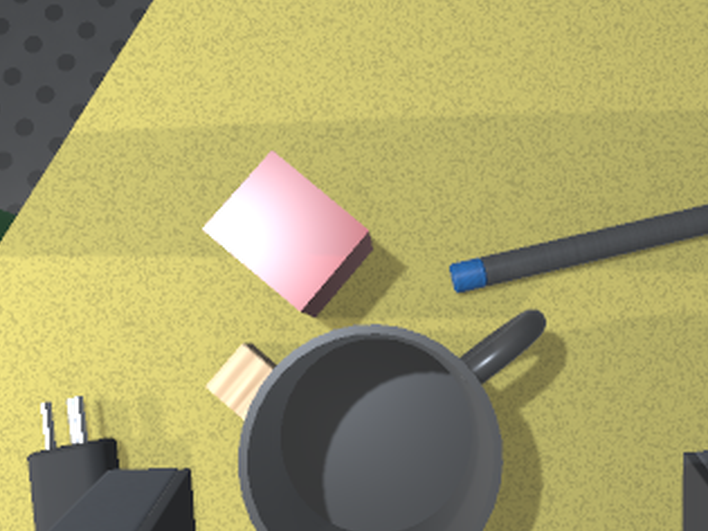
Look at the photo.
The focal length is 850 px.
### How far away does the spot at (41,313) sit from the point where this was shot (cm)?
37.8 centimetres

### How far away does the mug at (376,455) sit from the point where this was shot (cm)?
36.0 centimetres

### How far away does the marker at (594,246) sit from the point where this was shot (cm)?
35.6 centimetres

